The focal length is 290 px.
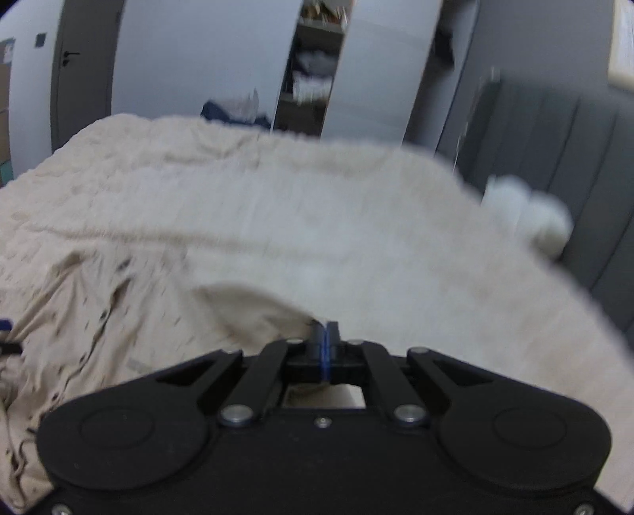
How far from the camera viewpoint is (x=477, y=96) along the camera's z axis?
1.167m

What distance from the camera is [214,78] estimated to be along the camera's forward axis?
1.807m

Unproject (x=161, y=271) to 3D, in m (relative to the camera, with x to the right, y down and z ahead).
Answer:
(-0.289, 0.025, 0.463)

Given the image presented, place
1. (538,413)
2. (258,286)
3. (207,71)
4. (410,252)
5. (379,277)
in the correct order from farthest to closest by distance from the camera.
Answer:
(207,71), (410,252), (379,277), (258,286), (538,413)

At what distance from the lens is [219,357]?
8.4 cm

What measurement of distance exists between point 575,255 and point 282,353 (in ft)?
3.316

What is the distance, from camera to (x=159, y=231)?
53.0 centimetres

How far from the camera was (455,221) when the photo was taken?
85.0cm

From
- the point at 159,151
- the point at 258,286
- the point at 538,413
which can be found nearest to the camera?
the point at 538,413

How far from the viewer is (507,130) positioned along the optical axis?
1.042m

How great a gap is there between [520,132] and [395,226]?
2.588ft

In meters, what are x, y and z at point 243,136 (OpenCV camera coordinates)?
(-0.332, -0.492, 1.097)

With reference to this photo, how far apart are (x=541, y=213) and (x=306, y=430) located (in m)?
0.978

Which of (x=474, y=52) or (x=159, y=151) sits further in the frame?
(x=474, y=52)

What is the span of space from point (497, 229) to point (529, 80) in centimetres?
80.0

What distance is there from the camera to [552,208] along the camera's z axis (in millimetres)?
722

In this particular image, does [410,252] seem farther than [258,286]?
Yes

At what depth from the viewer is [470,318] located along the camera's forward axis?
20.88 inches

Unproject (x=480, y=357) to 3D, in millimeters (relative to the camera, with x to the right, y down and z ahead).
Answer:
(277, 178, 452)

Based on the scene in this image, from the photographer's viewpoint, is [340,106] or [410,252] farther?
[340,106]

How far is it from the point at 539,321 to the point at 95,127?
170.2 centimetres

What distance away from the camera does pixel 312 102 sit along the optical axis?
177.6cm

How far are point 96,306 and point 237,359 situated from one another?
1.358ft
